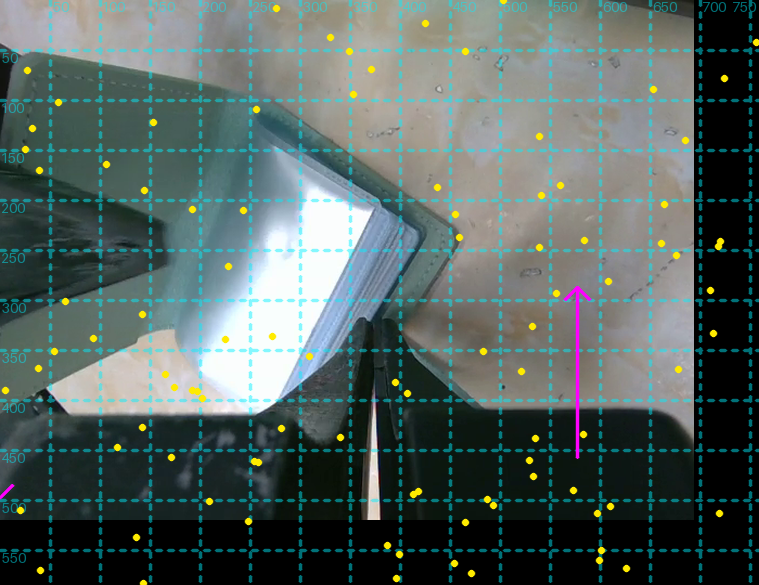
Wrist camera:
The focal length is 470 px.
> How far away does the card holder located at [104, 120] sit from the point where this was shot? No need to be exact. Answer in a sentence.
In camera coordinates, the card holder located at [104, 120] has a depth of 131 mm.
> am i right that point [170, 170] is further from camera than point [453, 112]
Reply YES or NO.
YES.
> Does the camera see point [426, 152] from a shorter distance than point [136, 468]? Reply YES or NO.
NO.
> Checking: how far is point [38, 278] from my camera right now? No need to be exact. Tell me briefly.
The photo places point [38, 278] at a depth of 113 mm.
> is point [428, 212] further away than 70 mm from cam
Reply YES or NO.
YES.
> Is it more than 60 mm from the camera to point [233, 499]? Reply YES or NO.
NO.
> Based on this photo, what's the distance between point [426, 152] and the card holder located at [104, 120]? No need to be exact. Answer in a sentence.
From point [426, 152] to the card holder located at [104, 120] it is 89 mm.
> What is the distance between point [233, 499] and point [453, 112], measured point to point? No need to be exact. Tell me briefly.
distance from point [233, 499] to point [453, 112] is roughly 125 mm
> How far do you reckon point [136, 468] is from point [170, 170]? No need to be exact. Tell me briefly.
Straight-line distance, point [136, 468] to point [170, 170]: 143 mm.
